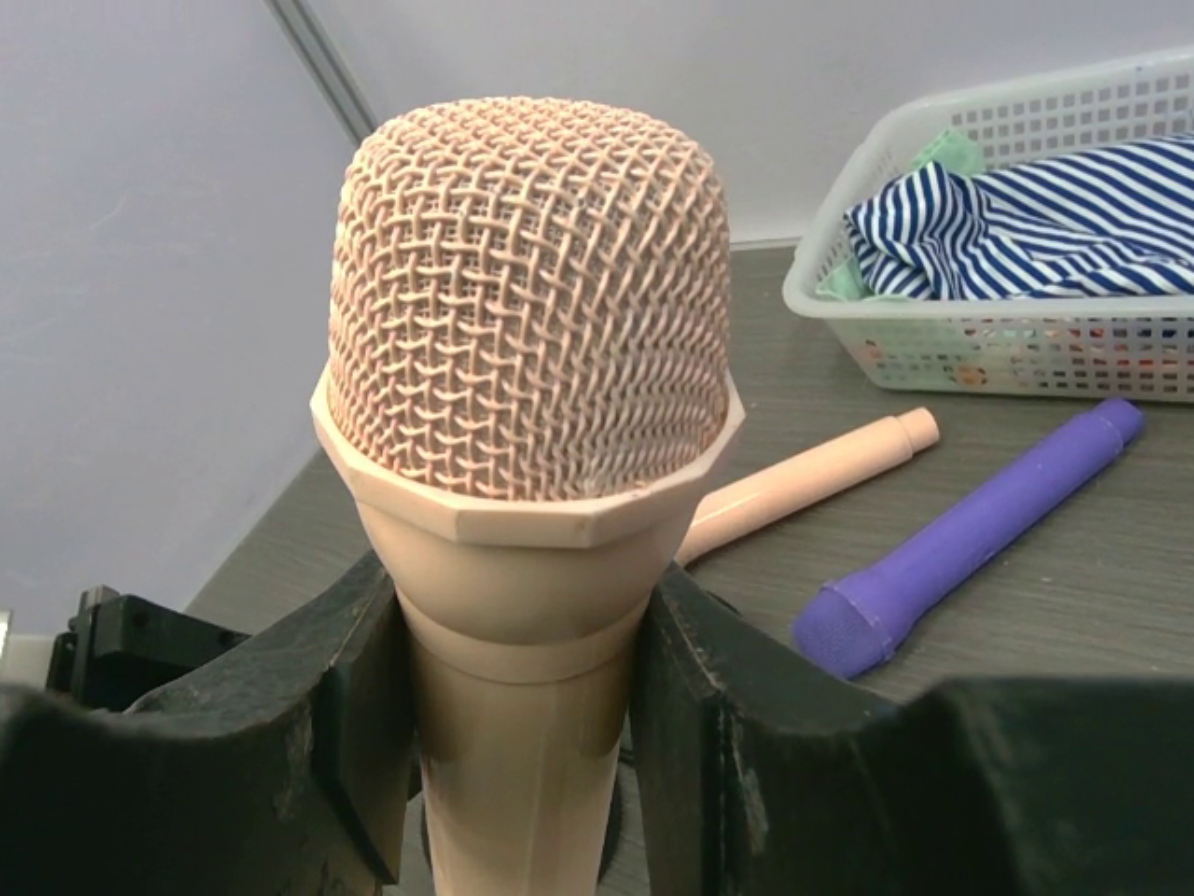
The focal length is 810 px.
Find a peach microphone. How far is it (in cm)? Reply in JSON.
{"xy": [525, 406], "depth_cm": 8.0}
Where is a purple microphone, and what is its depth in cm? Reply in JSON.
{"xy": [866, 607], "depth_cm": 41.3}
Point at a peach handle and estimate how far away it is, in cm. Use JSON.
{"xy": [739, 508], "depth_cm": 51.2}
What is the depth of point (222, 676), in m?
0.084
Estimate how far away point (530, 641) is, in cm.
9.6
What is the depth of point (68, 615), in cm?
77.6
